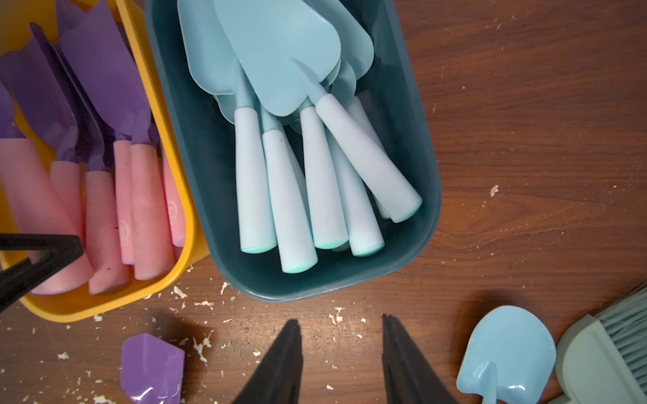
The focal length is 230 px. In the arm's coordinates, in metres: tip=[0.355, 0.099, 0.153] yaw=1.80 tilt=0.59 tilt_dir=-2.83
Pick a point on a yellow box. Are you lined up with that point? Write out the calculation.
Yellow box: at (72, 306)
Going straight down, the gripper lands at: (333, 292)
Error right in the picture ≈ -0.207 m
Error up in the picture ≈ -0.019 m
Picture right, in the arm's axes = (cos(yaw), sin(yaw)) = (cos(1.80), sin(1.80)) = (-0.227, 0.974)
Picture up, in the arm's axes = (-sin(yaw), cos(yaw)) = (-0.974, -0.227)
Move = error right × picture right + error up × picture up = -0.207 × (-0.227, 0.974) + (-0.019) × (-0.974, -0.227) = (0.065, -0.197) m
New position = tip + move = (0.355, 0.099) + (0.065, -0.197) = (0.420, -0.098) m
Distance to move = √(0.065² + (-0.197)²) = 0.207 m
Lined up (within 0.02 m)? 0.207 ≥ 0.02, so no
